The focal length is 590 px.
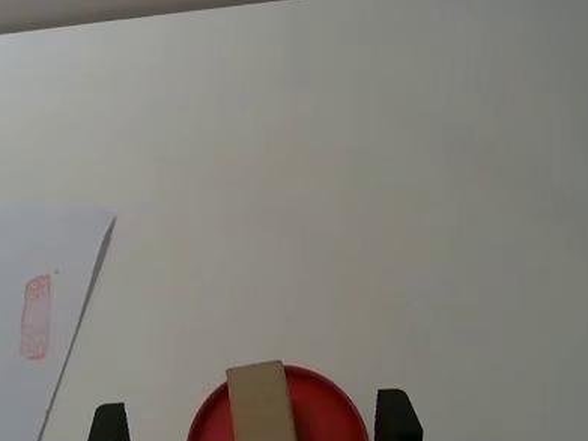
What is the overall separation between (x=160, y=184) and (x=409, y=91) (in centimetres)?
13.9

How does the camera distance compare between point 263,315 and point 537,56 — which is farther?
point 537,56

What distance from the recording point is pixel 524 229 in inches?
10.45

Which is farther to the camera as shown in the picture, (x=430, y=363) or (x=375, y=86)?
(x=375, y=86)

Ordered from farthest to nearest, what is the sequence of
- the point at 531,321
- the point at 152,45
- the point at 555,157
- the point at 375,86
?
the point at 152,45, the point at 375,86, the point at 555,157, the point at 531,321

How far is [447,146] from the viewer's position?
298mm

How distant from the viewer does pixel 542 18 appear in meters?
0.349

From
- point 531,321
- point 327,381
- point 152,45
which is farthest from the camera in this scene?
point 152,45

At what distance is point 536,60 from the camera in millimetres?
329

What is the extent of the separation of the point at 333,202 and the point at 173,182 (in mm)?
81

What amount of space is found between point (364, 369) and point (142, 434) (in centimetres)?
8.8

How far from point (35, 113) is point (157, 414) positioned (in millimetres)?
208

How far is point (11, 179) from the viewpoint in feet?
1.005

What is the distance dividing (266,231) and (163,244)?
49mm

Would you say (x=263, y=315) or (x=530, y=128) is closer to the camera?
(x=263, y=315)

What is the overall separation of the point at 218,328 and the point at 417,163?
12.5 cm

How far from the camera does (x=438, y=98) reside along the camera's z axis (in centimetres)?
31.8

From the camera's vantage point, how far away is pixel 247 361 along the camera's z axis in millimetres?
233

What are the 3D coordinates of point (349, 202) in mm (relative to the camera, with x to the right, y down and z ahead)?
(25, -8, 281)

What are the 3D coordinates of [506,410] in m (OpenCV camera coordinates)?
(0.075, 0.068, 0.215)

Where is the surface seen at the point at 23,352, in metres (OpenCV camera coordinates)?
(-0.116, 0.057, 0.240)

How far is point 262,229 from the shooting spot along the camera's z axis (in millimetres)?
274

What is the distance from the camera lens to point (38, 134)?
0.327 m
